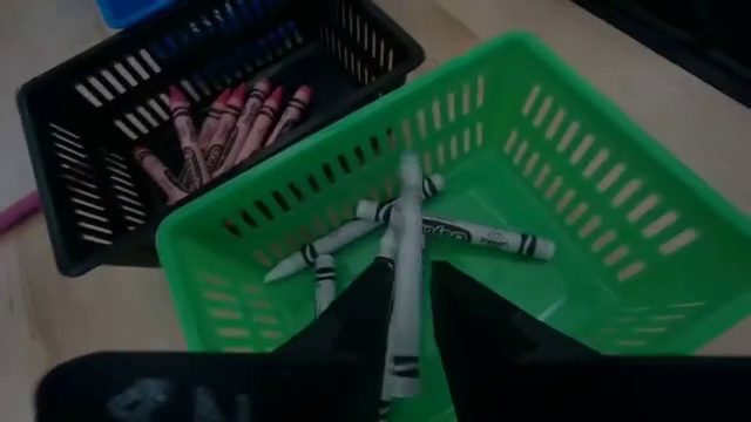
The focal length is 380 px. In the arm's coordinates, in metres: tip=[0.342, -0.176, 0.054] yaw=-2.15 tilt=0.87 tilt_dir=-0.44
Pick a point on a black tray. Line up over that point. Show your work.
Black tray: at (106, 164)
Spot straight below the gripper: (425, 323)
Offset right in the image ≈ -0.151 m
Offset up in the image ≈ 0.077 m
Image right, in the arm's axes = (cos(yaw), sin(yaw)) = (cos(-2.15), sin(-2.15)) = (-0.547, -0.837)
Image up, in the arm's axes = (-sin(yaw), cos(yaw)) = (0.837, -0.547)
Move = offset right · image right + offset up · image up = -0.151 · (-0.547, -0.837) + 0.077 · (0.837, -0.547) = (0.147, 0.084) m
New position = tip + move = (0.342, -0.176) + (0.147, 0.084) = (0.489, -0.092) m
Distance to move = √(0.147² + 0.084²) = 0.169 m
Lined up before moving (within 0.02 m)? 0.169 ≥ 0.02, so no
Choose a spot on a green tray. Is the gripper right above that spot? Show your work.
Green tray: at (610, 223)
Spot straight below the gripper: (425, 323)
Offset right in the image ≈ 0.073 m
Offset up in the image ≈ 0.029 m
Image right, in the arm's axes = (cos(yaw), sin(yaw)) = (cos(-2.15), sin(-2.15)) = (-0.547, -0.837)
Image up, in the arm's axes = (-sin(yaw), cos(yaw)) = (0.837, -0.547)
Move = offset right · image right + offset up · image up = 0.073 · (-0.547, -0.837) + 0.029 · (0.837, -0.547) = (-0.016, -0.077) m
New position = tip + move = (0.342, -0.176) + (-0.016, -0.077) = (0.326, -0.253) m
Distance to move = √((-0.016)² + (-0.077)²) = 0.079 m
Lined up (within 0.02 m)? 0.079 ≥ 0.02, so no
